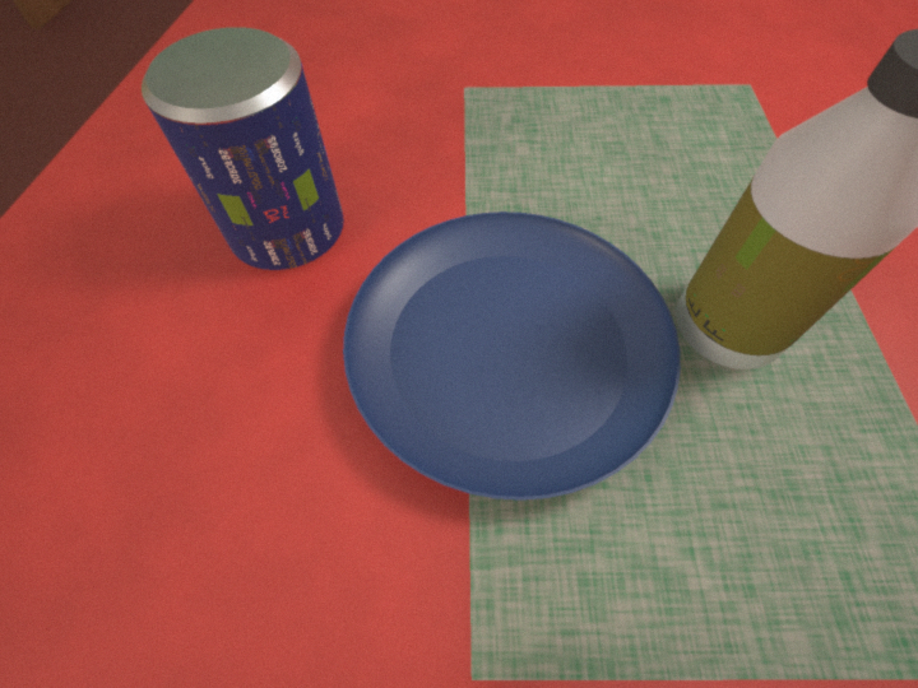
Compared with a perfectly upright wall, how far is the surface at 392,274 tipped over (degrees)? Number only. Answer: 54
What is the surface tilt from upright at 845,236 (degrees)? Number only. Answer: 0
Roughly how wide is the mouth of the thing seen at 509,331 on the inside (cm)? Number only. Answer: 17.0
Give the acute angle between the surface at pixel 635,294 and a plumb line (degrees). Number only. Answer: 56
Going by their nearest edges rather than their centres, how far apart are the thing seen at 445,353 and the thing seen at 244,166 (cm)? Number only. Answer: 4.3
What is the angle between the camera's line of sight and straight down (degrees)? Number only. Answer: 31
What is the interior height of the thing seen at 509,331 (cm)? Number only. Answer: 1.5
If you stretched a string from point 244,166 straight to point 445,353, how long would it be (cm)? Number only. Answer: 13.6
